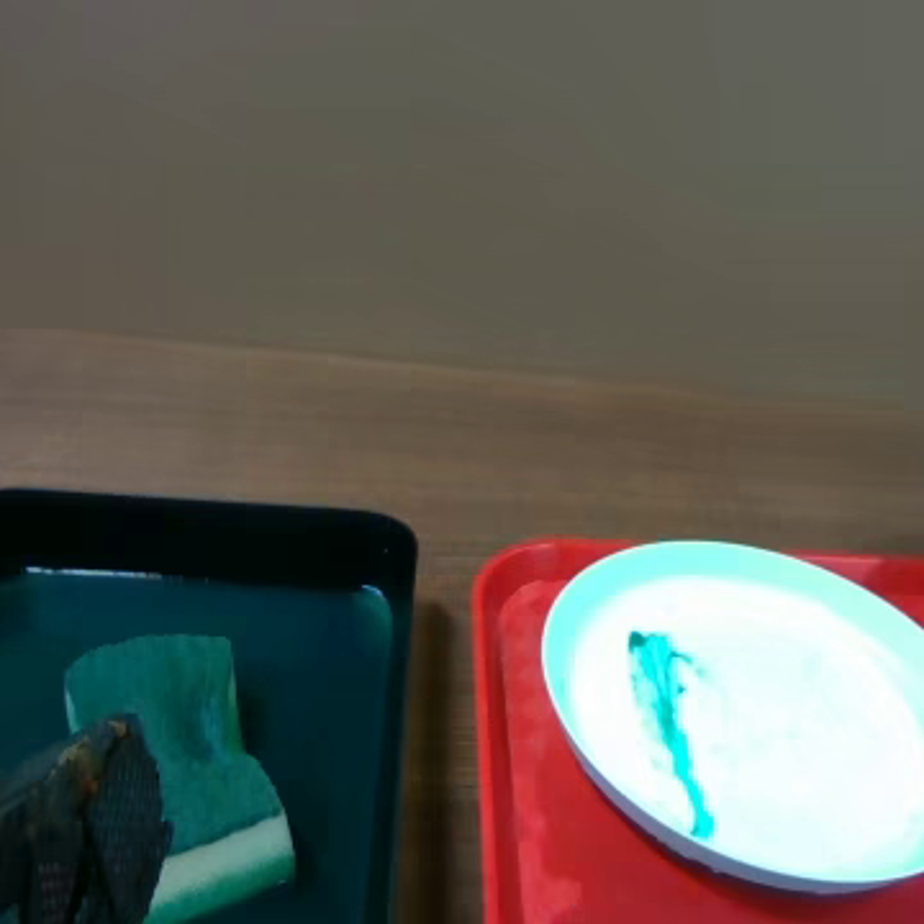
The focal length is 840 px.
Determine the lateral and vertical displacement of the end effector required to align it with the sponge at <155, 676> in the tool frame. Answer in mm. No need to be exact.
139 mm to the left, then 112 mm down

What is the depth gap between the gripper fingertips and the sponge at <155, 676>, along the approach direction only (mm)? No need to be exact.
145 mm

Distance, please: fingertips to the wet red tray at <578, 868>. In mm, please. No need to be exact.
203 mm

